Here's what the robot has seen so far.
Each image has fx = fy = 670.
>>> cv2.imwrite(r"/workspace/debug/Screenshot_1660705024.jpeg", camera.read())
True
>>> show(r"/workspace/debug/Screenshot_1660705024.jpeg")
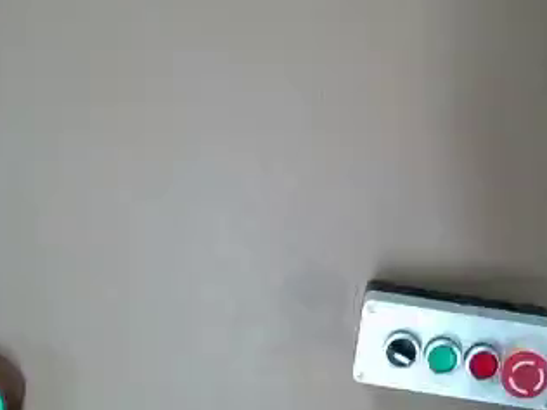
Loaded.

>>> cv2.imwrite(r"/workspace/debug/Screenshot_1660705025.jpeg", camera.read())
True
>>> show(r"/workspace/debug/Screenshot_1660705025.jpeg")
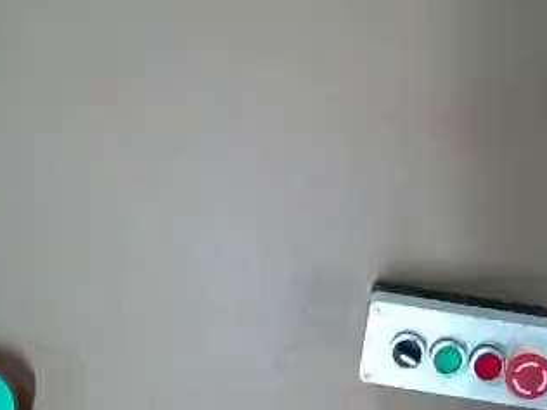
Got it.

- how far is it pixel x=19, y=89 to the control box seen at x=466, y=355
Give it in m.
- 0.452 meters
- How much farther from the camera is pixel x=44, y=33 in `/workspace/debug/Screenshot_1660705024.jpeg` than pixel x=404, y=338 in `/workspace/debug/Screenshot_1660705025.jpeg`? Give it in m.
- 0.081 meters
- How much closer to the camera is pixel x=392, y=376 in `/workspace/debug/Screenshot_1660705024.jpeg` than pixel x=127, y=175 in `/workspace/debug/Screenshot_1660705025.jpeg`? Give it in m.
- 0.092 meters
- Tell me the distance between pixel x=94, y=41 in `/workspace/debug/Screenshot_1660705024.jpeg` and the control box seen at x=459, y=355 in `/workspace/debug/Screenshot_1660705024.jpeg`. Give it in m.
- 0.409 meters
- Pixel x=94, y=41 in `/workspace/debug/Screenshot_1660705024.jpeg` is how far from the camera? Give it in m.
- 0.611 meters
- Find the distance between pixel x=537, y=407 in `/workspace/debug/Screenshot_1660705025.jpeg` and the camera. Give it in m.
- 0.528 meters
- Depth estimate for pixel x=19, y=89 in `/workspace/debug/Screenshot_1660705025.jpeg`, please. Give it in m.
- 0.631 meters
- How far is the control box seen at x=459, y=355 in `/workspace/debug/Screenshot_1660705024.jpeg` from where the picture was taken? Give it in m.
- 0.521 meters
